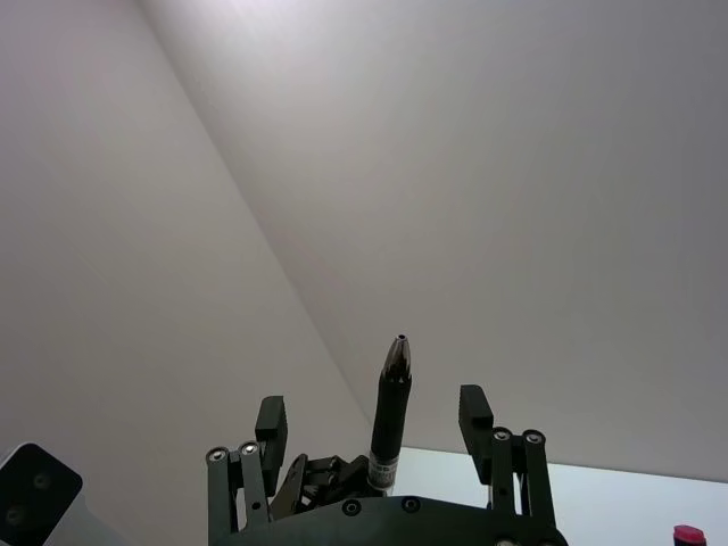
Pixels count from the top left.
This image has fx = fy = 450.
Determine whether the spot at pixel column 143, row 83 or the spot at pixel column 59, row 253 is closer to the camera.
The spot at pixel column 59, row 253
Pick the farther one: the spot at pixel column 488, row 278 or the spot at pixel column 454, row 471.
The spot at pixel column 454, row 471
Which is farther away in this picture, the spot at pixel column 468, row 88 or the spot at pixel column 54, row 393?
The spot at pixel column 54, row 393
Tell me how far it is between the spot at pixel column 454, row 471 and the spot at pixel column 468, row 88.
0.594 m
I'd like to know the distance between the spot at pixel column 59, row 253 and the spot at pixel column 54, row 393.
0.193 m
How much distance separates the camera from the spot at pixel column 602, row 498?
0.525 m
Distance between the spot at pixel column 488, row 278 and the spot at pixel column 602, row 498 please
0.292 m
